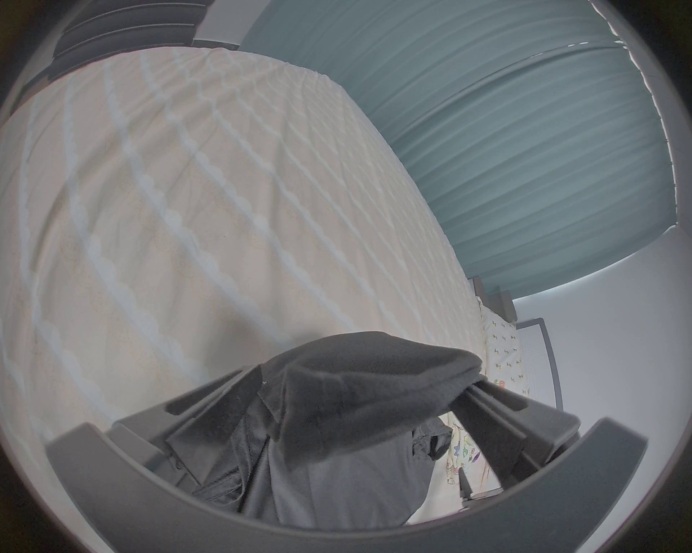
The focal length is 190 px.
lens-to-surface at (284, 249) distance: 9 in
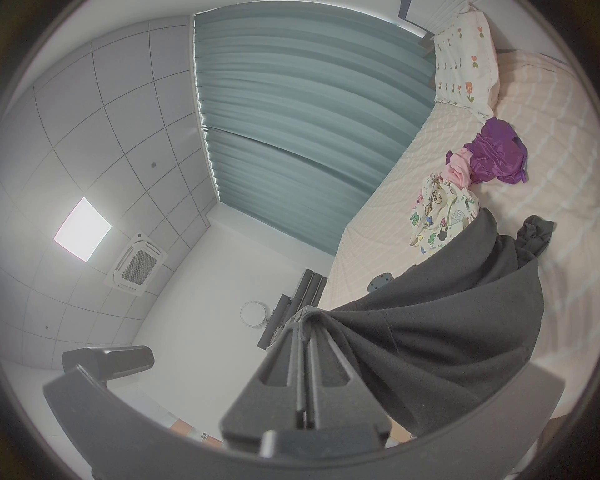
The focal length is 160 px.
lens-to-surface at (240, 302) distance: 115 in
